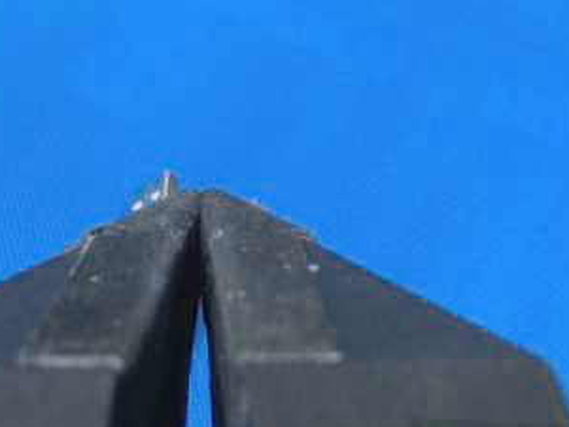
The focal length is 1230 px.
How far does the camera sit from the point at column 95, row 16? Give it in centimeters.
31.8 centimeters
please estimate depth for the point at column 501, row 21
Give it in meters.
0.360 meters
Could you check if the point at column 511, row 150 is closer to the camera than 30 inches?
yes
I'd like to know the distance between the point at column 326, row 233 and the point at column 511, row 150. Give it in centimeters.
6.4 centimeters
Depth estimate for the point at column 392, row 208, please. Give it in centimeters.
30.4 centimeters
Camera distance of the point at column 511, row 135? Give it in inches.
13.1 inches
